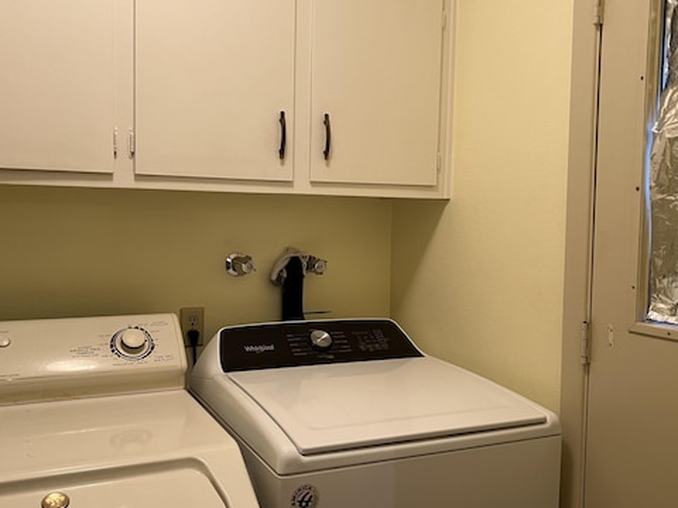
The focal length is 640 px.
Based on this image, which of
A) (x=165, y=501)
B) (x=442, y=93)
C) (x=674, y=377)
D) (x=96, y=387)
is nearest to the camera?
(x=165, y=501)

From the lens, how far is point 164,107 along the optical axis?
1.53 meters

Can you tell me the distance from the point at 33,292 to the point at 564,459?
1.44 metres

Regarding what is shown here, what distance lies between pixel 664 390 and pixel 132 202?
143 cm

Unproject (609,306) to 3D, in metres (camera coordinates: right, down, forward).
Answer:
(0.58, 0.11, 1.41)

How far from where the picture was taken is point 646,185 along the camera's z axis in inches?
52.3

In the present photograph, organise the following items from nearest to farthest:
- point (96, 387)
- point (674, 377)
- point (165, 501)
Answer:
point (165, 501) → point (674, 377) → point (96, 387)

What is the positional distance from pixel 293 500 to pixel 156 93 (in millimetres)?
976

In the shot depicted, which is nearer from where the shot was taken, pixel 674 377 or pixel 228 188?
pixel 674 377

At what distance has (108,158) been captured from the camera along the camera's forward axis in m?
1.48

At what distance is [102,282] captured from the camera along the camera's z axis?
182 centimetres

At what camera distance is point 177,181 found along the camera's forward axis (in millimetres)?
1564

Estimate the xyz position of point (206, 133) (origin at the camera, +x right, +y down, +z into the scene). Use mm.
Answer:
(-331, -302, 1580)

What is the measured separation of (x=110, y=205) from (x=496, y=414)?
3.91 feet

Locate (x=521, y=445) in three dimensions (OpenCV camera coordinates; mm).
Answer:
(390, 410, 1391)

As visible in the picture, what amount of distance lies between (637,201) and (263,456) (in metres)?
0.91

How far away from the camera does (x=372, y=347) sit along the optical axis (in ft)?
6.11

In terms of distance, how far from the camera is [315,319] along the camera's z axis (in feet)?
6.96

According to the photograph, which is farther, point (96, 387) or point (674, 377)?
point (96, 387)

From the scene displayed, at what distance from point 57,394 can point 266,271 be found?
2.50 ft

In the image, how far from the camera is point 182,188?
1.58m

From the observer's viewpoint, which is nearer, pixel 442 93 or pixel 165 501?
pixel 165 501

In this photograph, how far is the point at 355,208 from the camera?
7.21 feet
